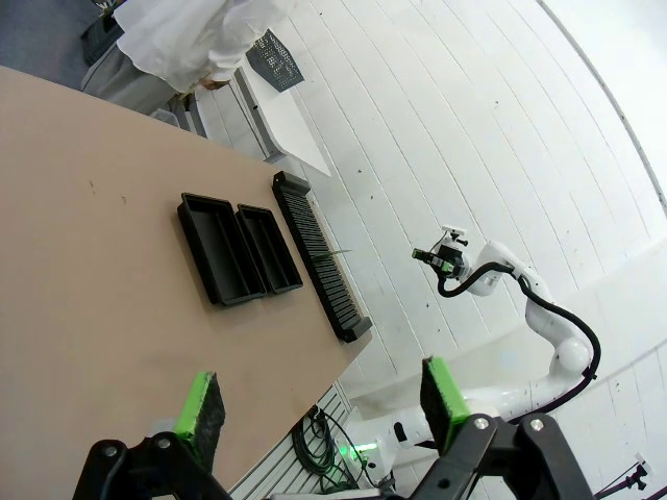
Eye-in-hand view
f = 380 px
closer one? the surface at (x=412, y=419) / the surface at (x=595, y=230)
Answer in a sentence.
From the camera's viewpoint, the closer of the surface at (x=412, y=419) and the surface at (x=595, y=230) is the surface at (x=412, y=419).
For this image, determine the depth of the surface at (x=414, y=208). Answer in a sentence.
In camera coordinates, the surface at (x=414, y=208) has a depth of 2.07 meters.
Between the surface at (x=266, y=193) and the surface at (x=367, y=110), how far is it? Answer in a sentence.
In the real scene, the surface at (x=367, y=110) and the surface at (x=266, y=193) are separated by 1.49 meters, point to point.
